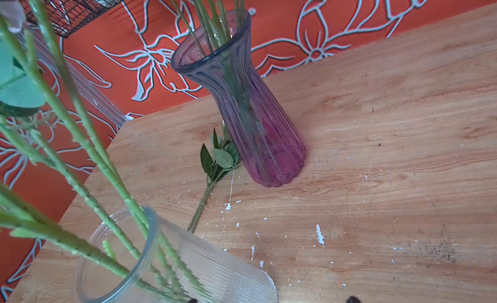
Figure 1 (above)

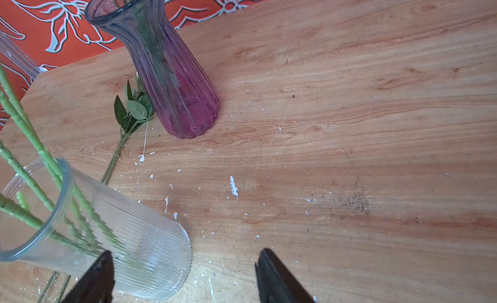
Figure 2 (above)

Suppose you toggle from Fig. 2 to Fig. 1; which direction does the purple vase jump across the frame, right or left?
Right.
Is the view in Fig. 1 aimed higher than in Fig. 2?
Yes.
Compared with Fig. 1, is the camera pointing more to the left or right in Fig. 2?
Right.
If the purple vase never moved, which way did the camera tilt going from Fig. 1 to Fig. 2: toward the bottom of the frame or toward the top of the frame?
Toward the bottom of the frame.
